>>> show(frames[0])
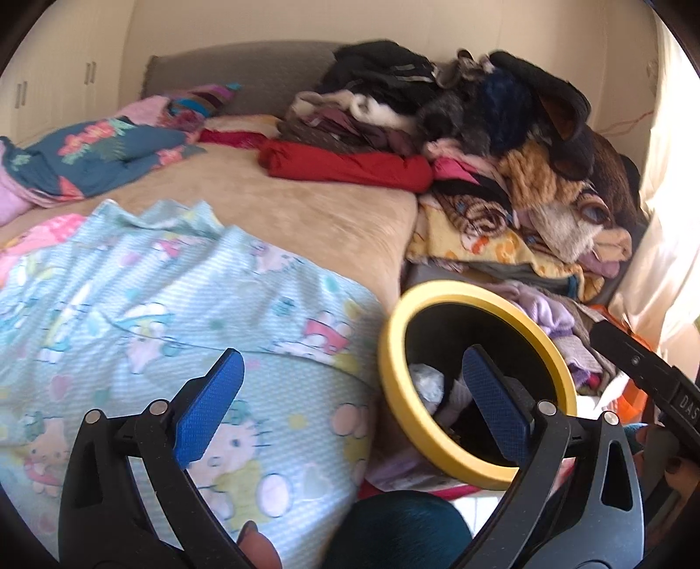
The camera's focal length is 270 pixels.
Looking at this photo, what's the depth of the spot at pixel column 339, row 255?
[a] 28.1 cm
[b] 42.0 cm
b
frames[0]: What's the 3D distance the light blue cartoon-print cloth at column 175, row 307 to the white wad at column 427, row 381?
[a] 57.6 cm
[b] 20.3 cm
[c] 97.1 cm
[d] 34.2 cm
d
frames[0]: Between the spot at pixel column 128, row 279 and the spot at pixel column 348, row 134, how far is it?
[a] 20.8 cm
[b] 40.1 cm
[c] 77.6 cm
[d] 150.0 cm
c
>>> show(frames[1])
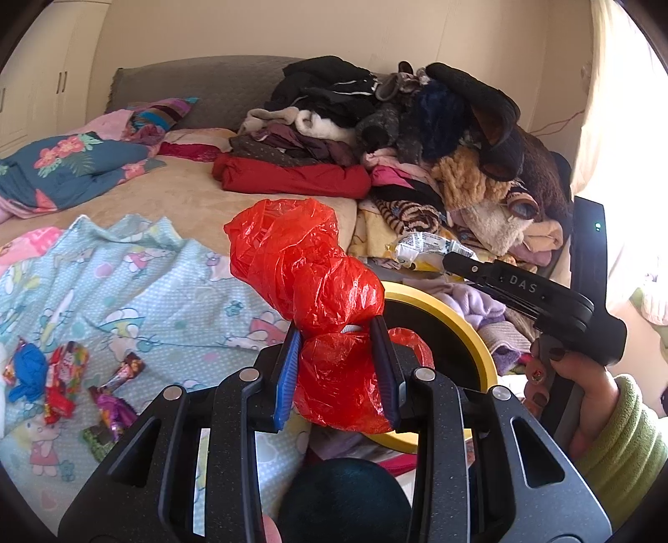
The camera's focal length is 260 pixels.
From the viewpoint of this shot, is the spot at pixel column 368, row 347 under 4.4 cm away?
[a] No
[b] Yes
a
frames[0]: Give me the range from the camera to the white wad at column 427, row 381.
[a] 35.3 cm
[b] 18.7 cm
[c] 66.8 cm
a
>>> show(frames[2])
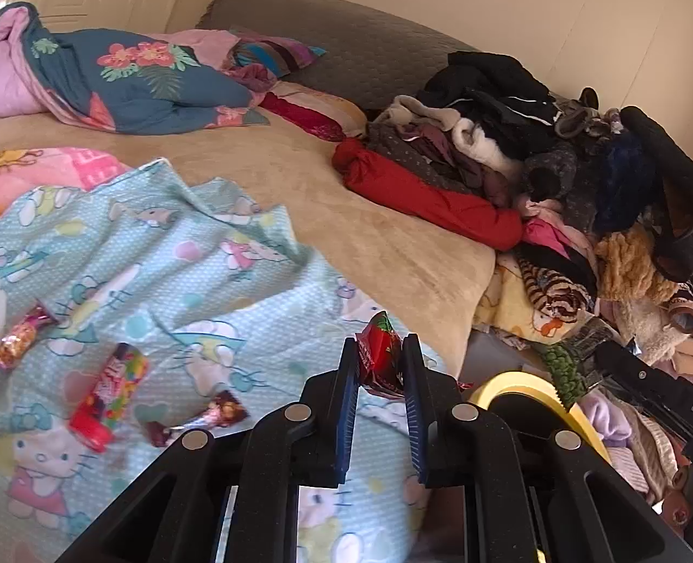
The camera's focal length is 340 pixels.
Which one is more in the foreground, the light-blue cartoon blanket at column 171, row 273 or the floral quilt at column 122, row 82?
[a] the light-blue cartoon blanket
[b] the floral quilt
a
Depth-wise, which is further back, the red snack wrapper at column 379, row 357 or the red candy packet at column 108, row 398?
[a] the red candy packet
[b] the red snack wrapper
a
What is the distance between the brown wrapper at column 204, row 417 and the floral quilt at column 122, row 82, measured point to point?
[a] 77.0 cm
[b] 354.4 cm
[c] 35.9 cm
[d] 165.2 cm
a
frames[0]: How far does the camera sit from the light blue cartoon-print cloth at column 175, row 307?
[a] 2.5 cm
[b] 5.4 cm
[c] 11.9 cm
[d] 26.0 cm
d
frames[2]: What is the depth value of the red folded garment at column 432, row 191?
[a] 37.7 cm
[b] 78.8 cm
b
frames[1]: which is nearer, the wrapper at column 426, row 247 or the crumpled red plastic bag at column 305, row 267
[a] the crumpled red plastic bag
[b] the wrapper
a
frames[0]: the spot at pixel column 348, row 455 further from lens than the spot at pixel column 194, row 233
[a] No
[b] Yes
a
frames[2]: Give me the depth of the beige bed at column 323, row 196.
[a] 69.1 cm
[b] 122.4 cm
a
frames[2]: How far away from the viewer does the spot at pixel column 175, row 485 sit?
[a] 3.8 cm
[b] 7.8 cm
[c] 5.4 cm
c
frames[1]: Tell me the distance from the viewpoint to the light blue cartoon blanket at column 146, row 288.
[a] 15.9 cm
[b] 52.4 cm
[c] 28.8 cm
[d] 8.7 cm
c
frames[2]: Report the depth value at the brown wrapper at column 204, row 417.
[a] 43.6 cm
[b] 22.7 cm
b
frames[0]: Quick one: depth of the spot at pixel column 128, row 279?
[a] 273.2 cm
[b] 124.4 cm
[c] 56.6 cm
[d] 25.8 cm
d
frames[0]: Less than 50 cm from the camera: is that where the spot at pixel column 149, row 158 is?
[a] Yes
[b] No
b
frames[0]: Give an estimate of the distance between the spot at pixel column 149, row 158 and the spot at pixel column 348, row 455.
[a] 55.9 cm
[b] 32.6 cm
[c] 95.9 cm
c
